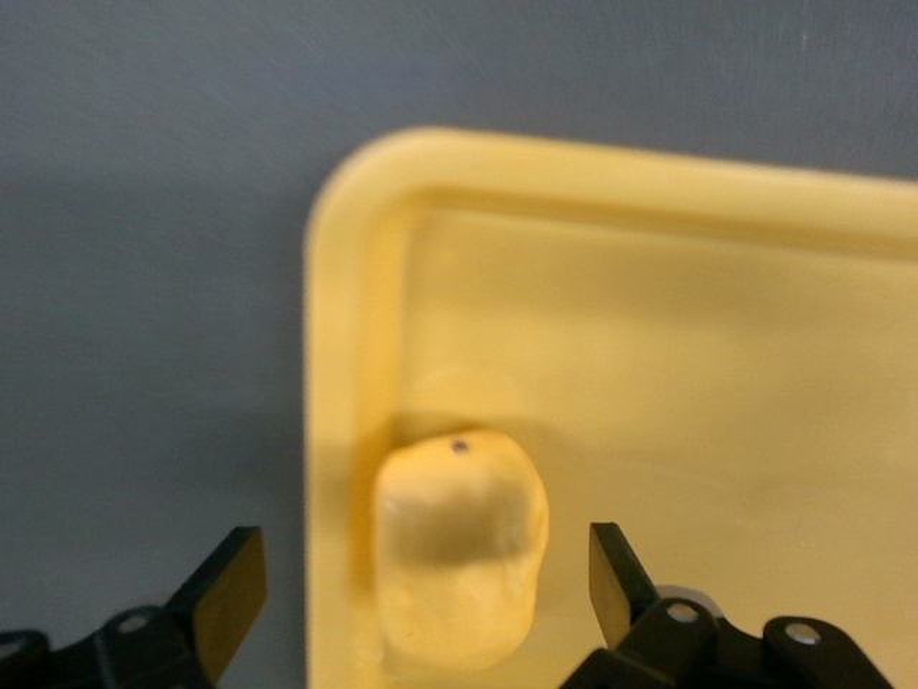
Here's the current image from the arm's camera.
Q: lateral offset of the tray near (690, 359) from the end effector's fingertips. right by 0.091 metres
How far apart sideways are the gripper tips and the yellow-tan potato, and in what direction? right by 0.010 metres
I need the approach-axis distance from the fingertips to the yellow-tan potato. approx. 0.017 metres
Would moving the gripper 0.02 metres in its pointing direction leave it still before the tray? yes
